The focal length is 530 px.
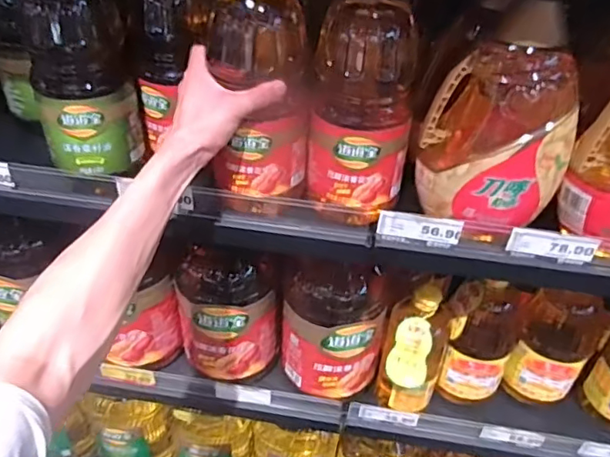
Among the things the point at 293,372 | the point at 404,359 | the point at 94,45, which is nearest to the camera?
the point at 94,45

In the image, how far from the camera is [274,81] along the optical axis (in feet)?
1.70

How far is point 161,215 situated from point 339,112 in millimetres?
212

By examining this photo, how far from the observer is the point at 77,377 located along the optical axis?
0.40 m

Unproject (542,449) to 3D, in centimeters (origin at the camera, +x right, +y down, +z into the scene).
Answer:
(35.7, 33.3, 79.2)

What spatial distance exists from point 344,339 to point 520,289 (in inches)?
11.18

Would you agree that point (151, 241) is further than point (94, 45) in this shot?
No

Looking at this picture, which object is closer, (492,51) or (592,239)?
(492,51)

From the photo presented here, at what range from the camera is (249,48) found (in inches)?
20.05

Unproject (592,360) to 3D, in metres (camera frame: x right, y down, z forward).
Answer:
(0.461, 0.212, 0.844)

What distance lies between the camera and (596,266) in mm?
598

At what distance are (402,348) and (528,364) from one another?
223 millimetres

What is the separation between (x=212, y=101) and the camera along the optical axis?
1.688 ft

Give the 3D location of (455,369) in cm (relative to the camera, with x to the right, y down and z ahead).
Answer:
(22.9, 21.5, 80.2)

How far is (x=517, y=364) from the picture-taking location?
81.9 centimetres

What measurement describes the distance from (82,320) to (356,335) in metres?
0.41

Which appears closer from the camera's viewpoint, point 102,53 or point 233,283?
point 102,53

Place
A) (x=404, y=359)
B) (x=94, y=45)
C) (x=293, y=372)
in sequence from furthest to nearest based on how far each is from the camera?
1. (x=293, y=372)
2. (x=404, y=359)
3. (x=94, y=45)

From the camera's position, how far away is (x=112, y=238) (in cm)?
45.4

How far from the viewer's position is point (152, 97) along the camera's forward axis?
61.6cm

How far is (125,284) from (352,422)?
0.51m

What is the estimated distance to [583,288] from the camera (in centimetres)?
76.4

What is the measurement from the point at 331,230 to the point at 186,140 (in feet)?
0.64
